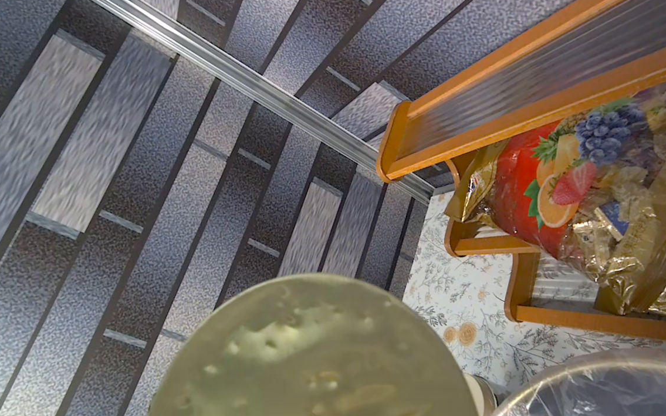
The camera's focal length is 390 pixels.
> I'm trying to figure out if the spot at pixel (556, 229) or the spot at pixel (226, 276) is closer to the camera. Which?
the spot at pixel (556, 229)
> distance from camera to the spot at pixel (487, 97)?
about 396 millimetres
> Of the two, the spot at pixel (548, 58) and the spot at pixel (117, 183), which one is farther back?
the spot at pixel (117, 183)
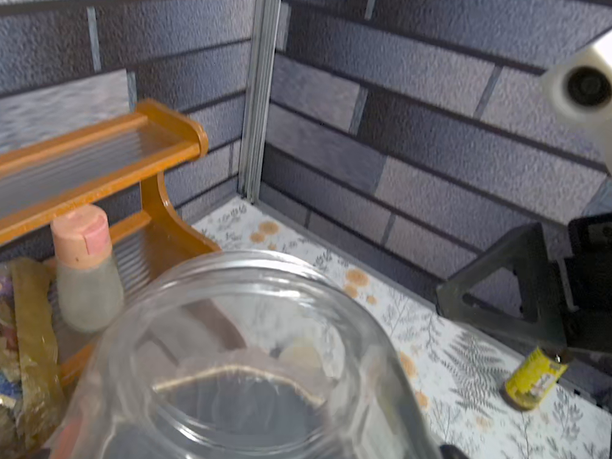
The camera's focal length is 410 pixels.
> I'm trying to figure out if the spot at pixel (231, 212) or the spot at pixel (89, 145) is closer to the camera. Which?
the spot at pixel (89, 145)
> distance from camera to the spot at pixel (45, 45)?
about 450 millimetres
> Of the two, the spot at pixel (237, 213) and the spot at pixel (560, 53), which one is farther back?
the spot at pixel (237, 213)
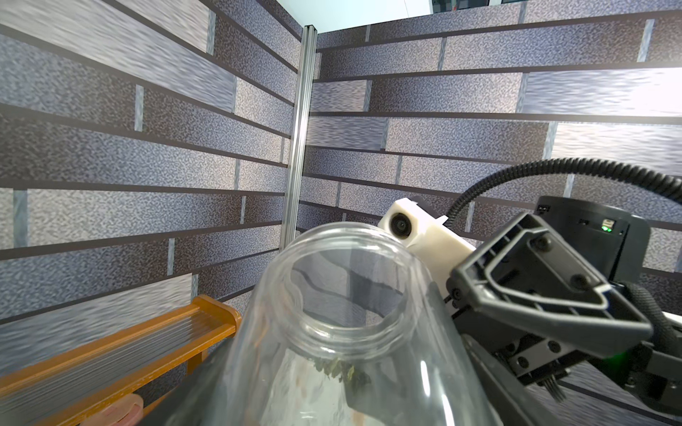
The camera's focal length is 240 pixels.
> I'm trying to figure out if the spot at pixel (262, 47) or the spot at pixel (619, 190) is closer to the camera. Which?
the spot at pixel (619, 190)
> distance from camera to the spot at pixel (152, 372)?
about 272 millimetres
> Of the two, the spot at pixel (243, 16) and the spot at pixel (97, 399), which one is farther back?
the spot at pixel (243, 16)
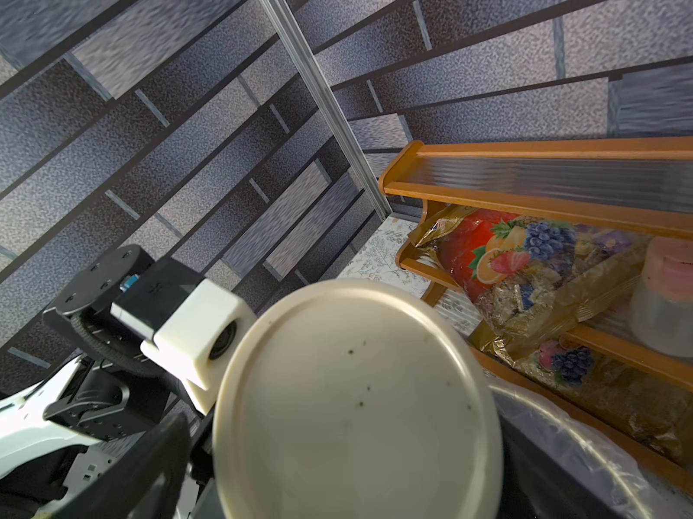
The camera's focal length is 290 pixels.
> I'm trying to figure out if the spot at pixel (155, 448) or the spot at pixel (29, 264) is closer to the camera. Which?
the spot at pixel (155, 448)
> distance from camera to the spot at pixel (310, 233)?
about 854 millimetres
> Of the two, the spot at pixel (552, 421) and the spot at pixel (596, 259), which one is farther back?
the spot at pixel (596, 259)
